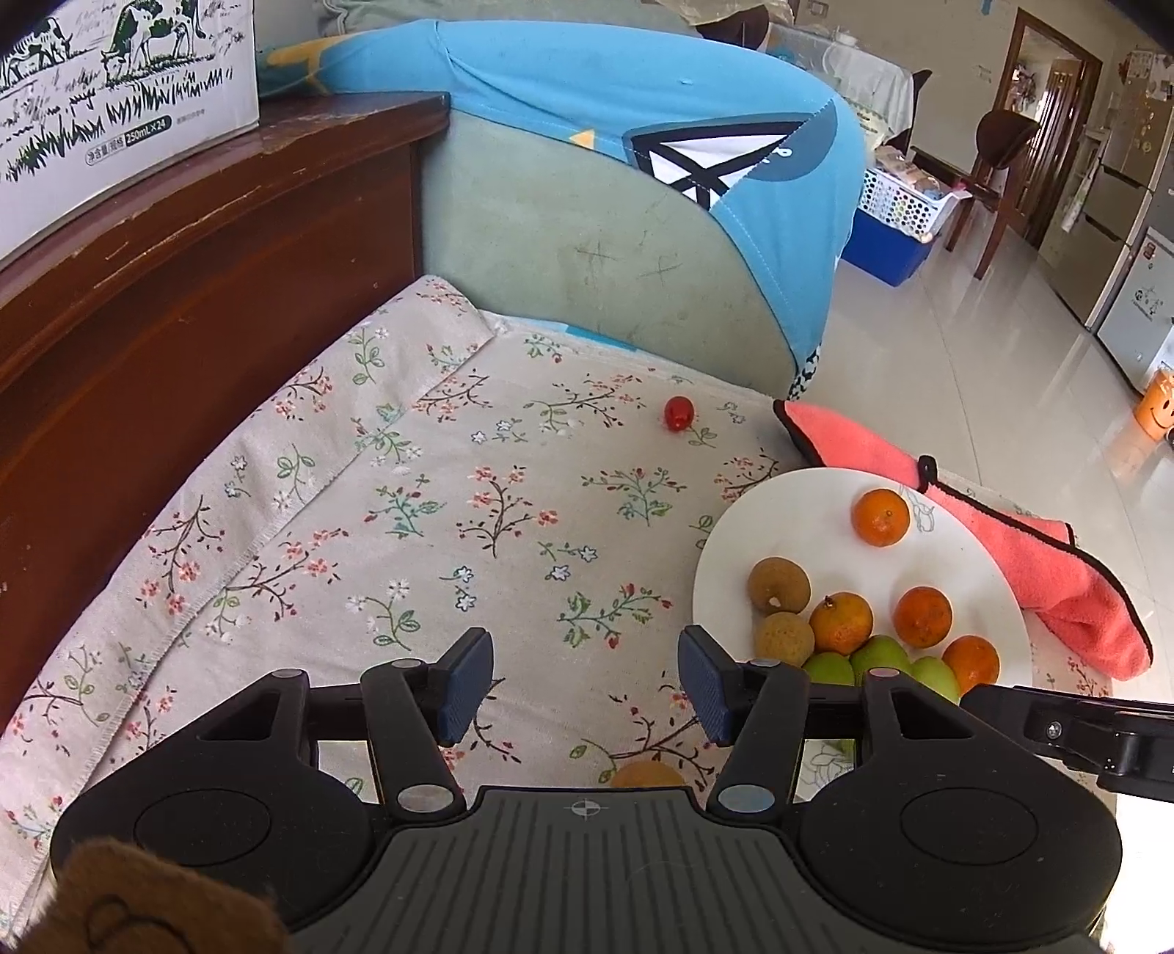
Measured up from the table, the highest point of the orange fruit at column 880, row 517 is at 3.9 centimeters.
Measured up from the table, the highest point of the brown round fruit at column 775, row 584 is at 2.9 centimeters.
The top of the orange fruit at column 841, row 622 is 3.4 centimeters above the table.
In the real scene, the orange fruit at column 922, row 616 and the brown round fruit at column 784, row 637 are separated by 8.2 centimeters, point to point.
